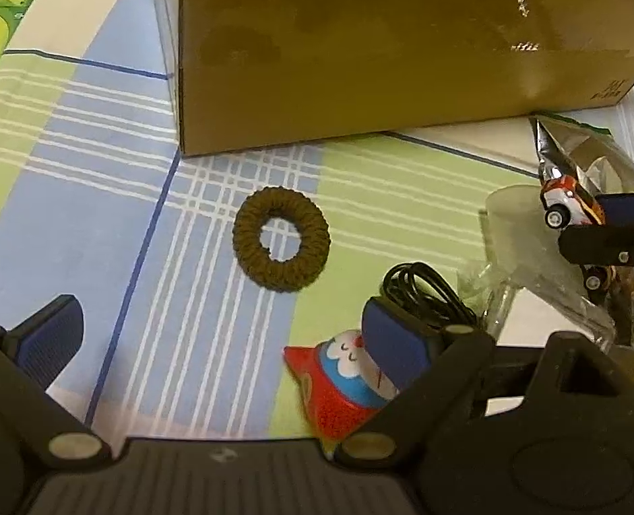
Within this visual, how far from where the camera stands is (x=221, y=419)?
193 millimetres

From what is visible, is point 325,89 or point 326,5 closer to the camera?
point 326,5

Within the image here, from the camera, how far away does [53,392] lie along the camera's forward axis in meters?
0.179

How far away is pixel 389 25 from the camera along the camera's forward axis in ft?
0.587

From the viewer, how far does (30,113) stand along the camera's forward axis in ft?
0.730

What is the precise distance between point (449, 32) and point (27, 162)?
0.206 m

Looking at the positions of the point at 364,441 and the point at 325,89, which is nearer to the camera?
the point at 364,441

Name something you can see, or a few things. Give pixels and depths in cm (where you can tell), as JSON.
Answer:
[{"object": "black coiled cable", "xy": [426, 292]}, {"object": "dark olive hair scrunchie", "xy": [281, 239], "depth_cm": 23.0}, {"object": "open brown cardboard box", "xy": [406, 50], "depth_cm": 19.7}]

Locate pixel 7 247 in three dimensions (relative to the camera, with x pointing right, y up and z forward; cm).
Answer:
(-13.7, 0.1, 19.5)

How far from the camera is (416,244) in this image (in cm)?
24.6

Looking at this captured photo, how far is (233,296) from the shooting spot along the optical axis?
0.215 m

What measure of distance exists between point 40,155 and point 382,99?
17.0 centimetres

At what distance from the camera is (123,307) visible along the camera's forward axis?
0.657 ft

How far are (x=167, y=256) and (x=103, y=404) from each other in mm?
71

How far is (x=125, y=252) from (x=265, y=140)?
0.085 metres

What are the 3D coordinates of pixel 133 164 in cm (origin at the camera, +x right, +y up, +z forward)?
(-8.8, 4.4, 22.6)

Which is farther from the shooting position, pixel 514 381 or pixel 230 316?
pixel 230 316

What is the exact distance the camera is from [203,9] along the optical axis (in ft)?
0.479
